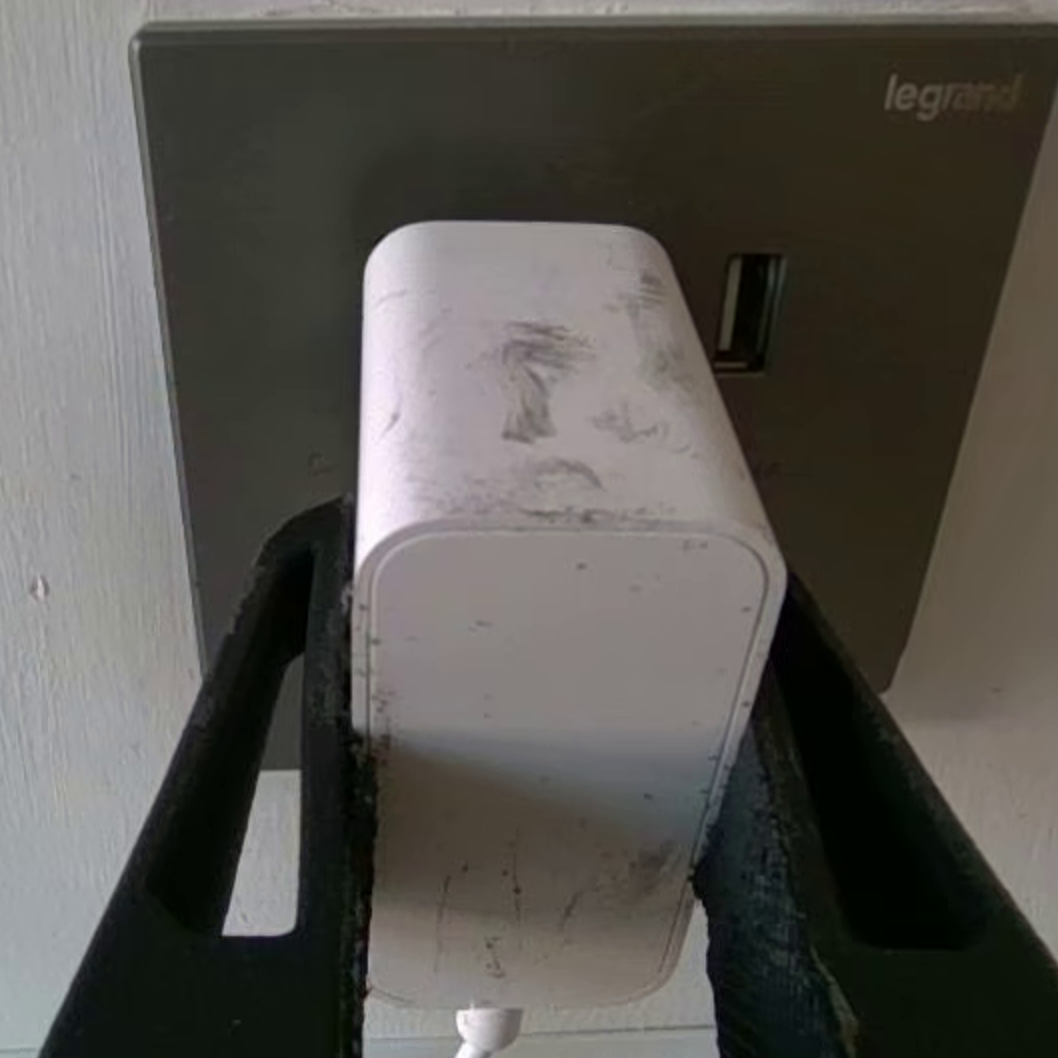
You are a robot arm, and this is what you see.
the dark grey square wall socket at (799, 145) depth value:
125 mm
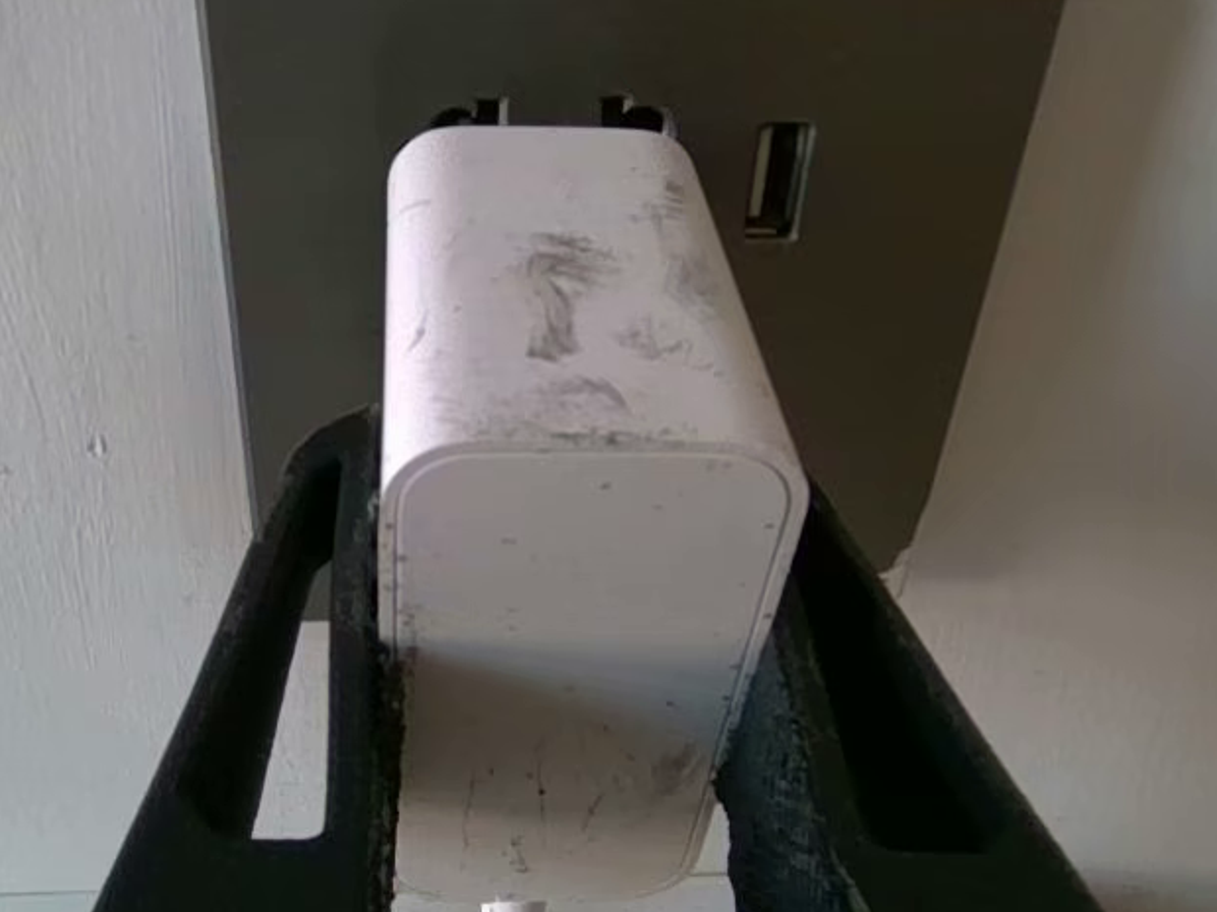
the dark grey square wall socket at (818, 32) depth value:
129 mm
